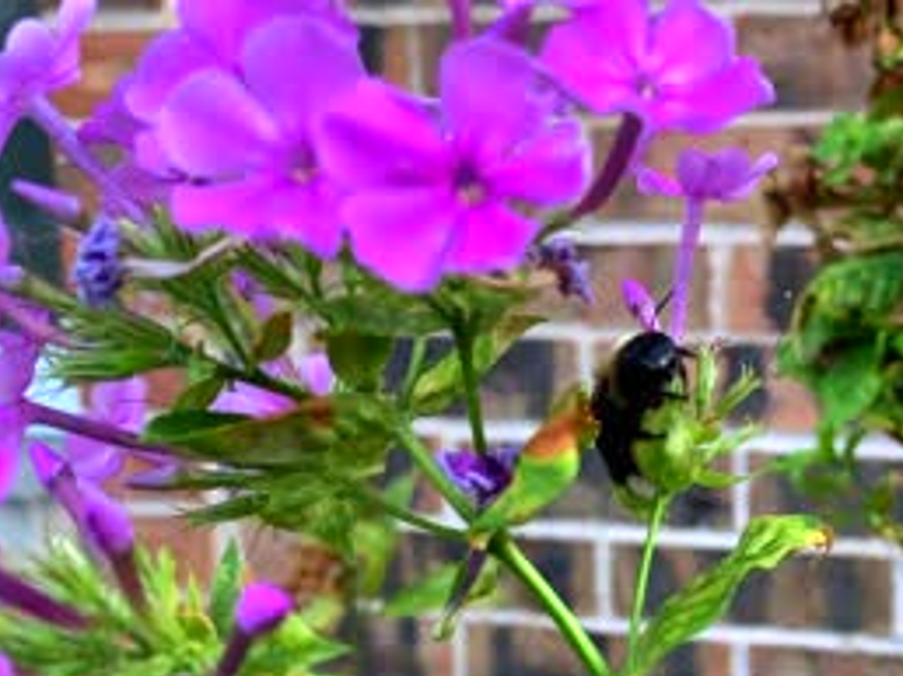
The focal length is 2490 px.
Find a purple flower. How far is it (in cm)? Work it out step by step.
Location: (453, 166)
Endpoints: (348, 222), (561, 110)
Apparent size = √((561 - 348)² + (222 - 110)²) = 241 px
Real size ≈ 3.0 cm
Depth = focal length × real size / apparent size = 2490 × 3.0 / 241 = 31.0 cm
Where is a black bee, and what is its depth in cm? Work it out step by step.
Location: (635, 397)
Endpoints: (610, 478), (663, 334)
Apparent size = √((663 - 610)² + (478 - 334)²) = 153 px
Real size ≈ 2.3 cm
Depth = focal length × real size / apparent size = 2490 × 2.3 / 153 = 37.4 cm
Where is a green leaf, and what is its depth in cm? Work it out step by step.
Location: (722, 586)
Endpoints: (628, 667), (813, 520)
Apparent size = √((813 - 628)² + (667 - 520)²) = 236 px
Real size ≈ 3.5 cm
Depth = focal length × real size / apparent size = 2490 × 3.5 / 236 = 36.9 cm
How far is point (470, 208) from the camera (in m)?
0.31
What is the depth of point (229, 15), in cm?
30.9
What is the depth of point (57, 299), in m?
0.34
